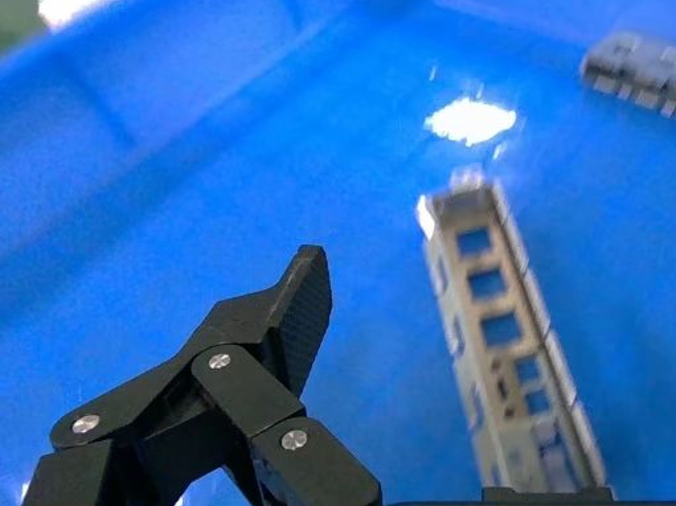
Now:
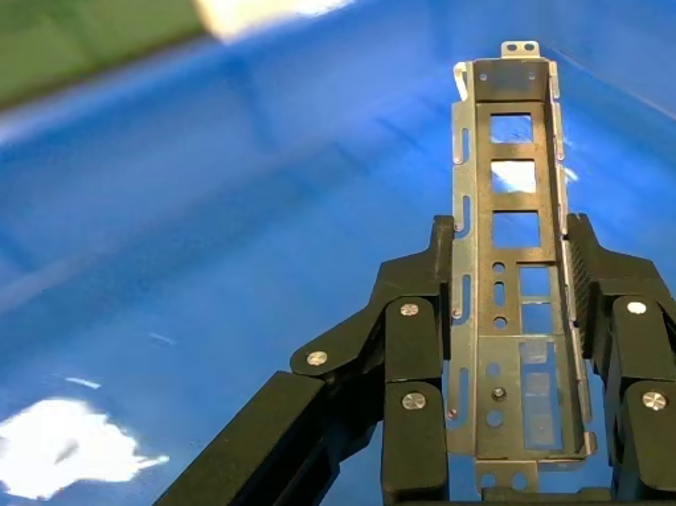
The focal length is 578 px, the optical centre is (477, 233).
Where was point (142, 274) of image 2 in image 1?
[24, 286]
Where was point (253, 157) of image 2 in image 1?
[120, 151]
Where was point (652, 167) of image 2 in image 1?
[521, 78]
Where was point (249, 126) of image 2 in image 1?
[105, 119]
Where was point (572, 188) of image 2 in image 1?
hidden
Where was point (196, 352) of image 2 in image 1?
[90, 346]
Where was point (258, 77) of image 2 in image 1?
[98, 67]
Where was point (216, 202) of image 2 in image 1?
[91, 203]
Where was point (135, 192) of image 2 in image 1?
out of view
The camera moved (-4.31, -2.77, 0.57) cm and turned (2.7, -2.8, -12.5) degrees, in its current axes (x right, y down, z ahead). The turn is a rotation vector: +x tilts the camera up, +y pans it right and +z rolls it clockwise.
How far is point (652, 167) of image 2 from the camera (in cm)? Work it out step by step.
In image 1: (521, 78)
Lens distortion: small
Corrected for the turn = (521, 78) rotated by (-2.7, 2.8, 12.5) degrees = (578, 122)
Shift in x = 578 - 652 = -74 px
Pixels from centre = 578 - 477 = 101 px
Depth = (focal length * move right - pixels from centre * move ahead) / shift = (578 * (-4.31) - 101 * 0.57) / (-74) = (-2491.18 - 57.57) / (-74) = -2548.75 / (-74) = 34.4 cm
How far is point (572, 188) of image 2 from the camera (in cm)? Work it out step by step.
In image 1: hidden, so can't triangulate
Depth by eye ~ 32.6 cm
